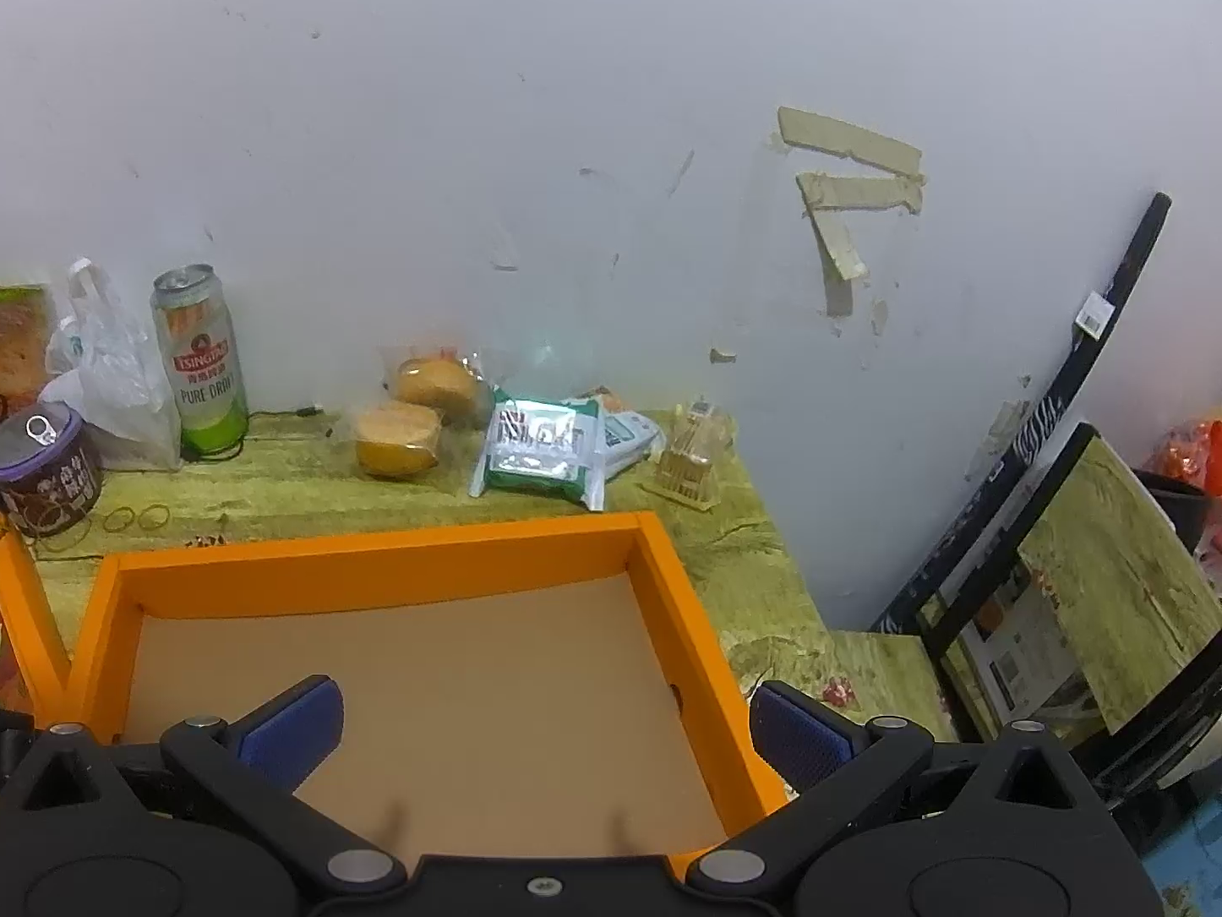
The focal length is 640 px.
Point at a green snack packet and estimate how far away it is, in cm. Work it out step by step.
Location: (543, 449)
Edge pixels: (485, 441), (603, 455)
Size in the image = sqrt((603 - 485)^2 + (455 - 441)^2) = 119 px
True size: about 9.3 cm
Depth = focal length * true size / size in the image = 640 * 9.3 / 119 = 50.0 cm
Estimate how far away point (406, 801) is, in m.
0.321
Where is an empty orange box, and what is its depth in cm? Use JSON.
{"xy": [683, 605], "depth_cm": 37.8}
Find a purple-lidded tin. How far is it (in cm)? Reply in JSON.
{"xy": [45, 470], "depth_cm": 40.6}
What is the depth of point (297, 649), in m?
0.387
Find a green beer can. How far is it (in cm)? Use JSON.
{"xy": [203, 360], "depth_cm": 46.8}
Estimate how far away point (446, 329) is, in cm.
54.6
